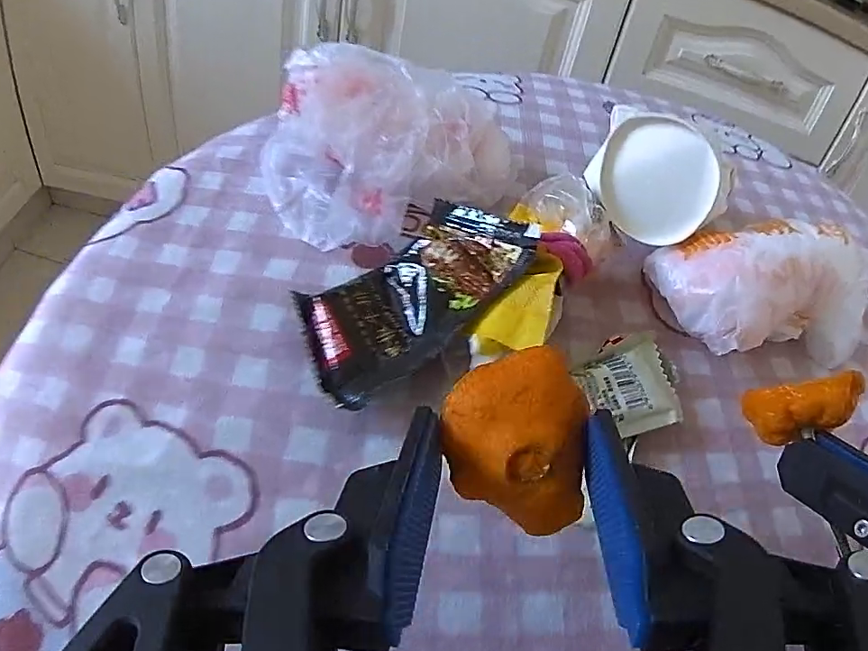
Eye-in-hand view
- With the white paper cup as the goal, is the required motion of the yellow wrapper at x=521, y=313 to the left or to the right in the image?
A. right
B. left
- A. right
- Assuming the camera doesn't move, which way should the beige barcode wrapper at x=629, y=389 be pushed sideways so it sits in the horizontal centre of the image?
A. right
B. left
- B. left
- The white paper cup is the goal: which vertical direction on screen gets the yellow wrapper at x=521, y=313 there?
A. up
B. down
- A. up
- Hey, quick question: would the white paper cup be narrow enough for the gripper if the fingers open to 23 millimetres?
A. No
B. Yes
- A. No
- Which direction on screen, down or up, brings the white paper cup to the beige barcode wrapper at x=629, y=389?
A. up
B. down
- B. down
